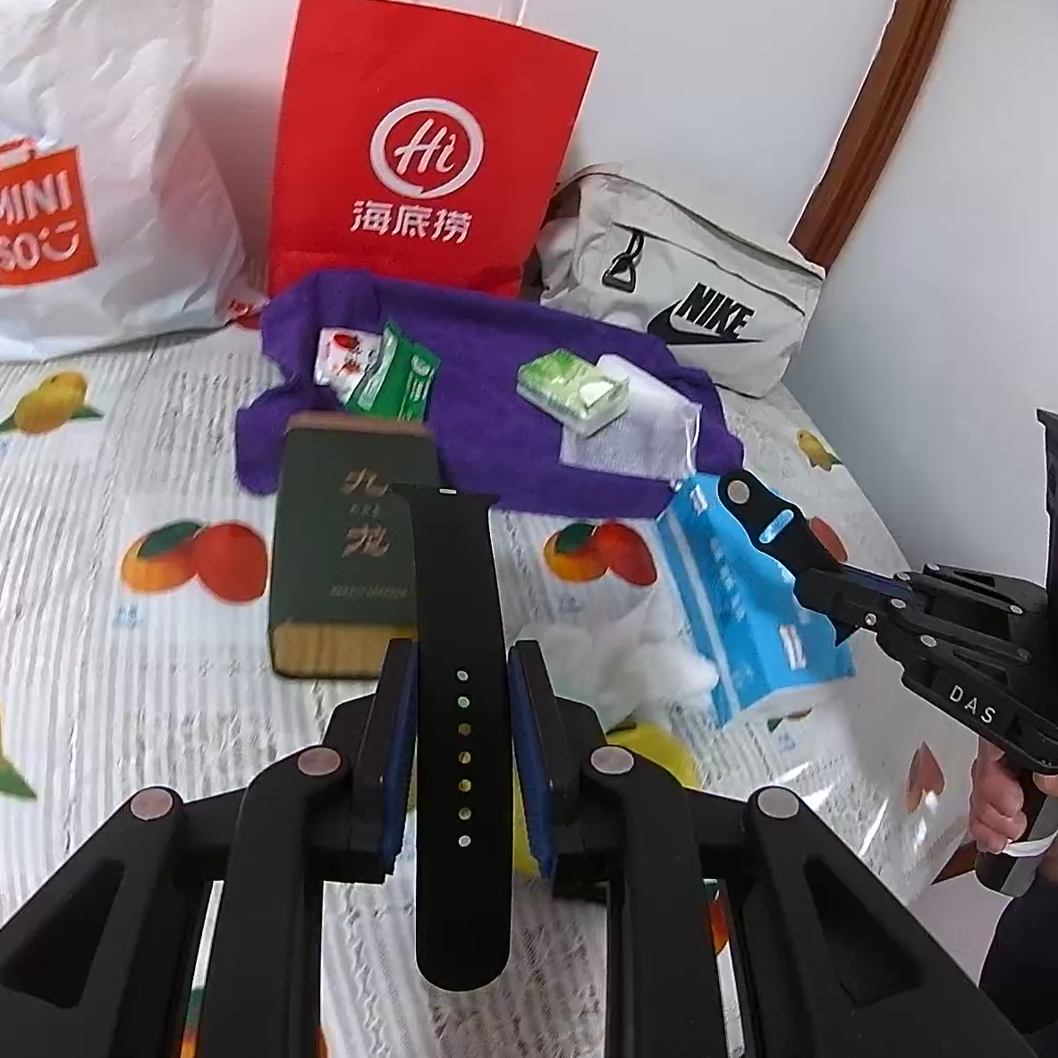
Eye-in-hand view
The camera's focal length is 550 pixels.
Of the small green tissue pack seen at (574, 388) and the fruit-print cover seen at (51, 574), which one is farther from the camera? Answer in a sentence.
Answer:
Looking at the fruit-print cover seen at (51, 574) and the small green tissue pack seen at (574, 388), the one further back is the small green tissue pack.
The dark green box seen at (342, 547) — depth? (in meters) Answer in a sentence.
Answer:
From the viewpoint of this photo, the dark green box seen at (342, 547) is 0.226 meters away.
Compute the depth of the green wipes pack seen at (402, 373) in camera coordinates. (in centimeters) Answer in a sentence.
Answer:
In this image, the depth of the green wipes pack seen at (402, 373) is roughly 38.0 centimeters.
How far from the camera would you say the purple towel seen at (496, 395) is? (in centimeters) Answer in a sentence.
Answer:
The camera is separated from the purple towel seen at (496, 395) by 41.7 centimeters.
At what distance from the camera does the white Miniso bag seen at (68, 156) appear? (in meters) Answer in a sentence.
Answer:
The camera is separated from the white Miniso bag seen at (68, 156) by 0.202 meters.
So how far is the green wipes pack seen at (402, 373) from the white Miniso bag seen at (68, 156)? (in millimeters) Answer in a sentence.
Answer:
The straight-line distance between the green wipes pack seen at (402, 373) and the white Miniso bag seen at (68, 156) is 277 millimeters.
